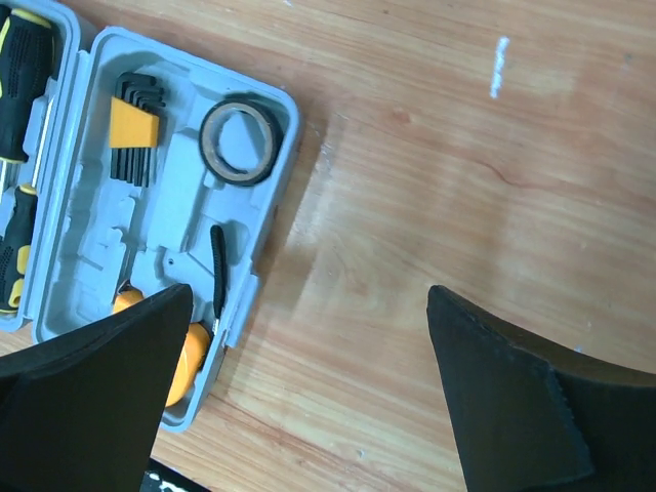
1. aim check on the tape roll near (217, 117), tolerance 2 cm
no
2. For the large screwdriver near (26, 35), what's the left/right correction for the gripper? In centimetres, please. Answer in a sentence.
I need to move sideways to line up with the large screwdriver near (26, 35), and the move is 15.5 cm left.
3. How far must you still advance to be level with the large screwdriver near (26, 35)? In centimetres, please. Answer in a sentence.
To be level with the large screwdriver near (26, 35), the gripper must still advance 14.2 cm.
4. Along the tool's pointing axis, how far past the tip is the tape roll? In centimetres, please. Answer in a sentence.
Counting only the direction the gripper points, the tape roll is ahead of the jaw tips by 9.5 cm.
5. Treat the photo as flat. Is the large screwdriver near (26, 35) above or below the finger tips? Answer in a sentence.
The large screwdriver near (26, 35) appears above the finger tips in the photo.
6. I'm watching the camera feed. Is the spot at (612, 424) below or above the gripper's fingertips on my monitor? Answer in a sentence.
The spot at (612, 424) appears below the gripper's fingertips in the image.
